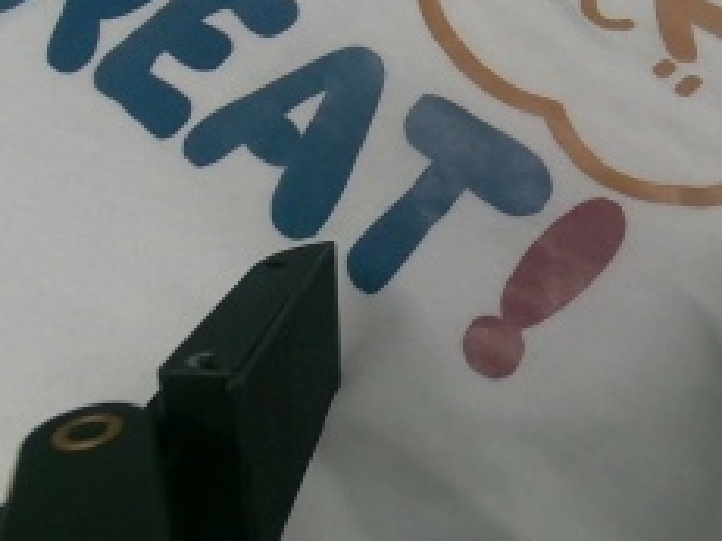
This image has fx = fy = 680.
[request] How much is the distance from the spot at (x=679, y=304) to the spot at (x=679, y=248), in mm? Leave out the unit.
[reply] 12
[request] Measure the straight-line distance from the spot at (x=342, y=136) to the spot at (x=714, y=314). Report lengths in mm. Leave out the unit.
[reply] 69
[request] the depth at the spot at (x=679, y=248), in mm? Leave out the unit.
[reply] 106
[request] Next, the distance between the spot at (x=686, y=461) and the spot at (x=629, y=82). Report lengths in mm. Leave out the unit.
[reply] 69
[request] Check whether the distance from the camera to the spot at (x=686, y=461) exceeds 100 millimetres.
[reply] no
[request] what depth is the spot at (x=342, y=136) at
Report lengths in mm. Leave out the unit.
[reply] 123
